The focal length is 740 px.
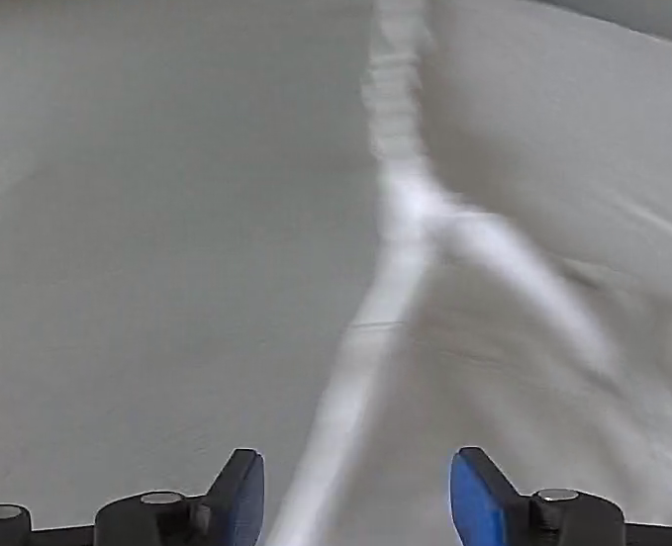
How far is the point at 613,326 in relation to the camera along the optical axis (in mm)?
291

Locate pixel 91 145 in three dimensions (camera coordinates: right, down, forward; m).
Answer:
(-0.114, -0.059, 0.330)

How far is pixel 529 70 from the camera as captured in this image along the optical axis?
457mm

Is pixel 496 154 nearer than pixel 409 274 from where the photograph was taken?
No

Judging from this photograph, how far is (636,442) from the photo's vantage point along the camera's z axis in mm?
242

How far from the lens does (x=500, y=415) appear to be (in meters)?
0.24

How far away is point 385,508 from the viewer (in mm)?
202

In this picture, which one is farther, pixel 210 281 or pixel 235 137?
pixel 235 137

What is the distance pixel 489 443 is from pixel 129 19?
1.112 feet

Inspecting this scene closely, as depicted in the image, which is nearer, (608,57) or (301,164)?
(301,164)

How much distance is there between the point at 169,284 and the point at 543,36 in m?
0.35

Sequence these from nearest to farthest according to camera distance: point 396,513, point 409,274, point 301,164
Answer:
point 396,513
point 409,274
point 301,164

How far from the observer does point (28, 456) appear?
21.0 cm

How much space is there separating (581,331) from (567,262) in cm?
4.7

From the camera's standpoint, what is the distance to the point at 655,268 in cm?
33.7

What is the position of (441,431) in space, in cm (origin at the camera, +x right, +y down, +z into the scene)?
(3.3, 5.0, 22.7)

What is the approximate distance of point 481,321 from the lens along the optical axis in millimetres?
273

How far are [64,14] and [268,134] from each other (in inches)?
7.05

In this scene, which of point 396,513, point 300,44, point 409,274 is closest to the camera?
point 396,513

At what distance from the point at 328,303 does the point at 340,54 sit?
21.0 centimetres

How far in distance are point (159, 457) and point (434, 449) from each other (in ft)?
0.28

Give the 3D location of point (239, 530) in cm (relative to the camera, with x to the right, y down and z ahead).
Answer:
(-1.4, 3.7, 10.3)

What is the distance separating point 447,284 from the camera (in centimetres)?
28.6
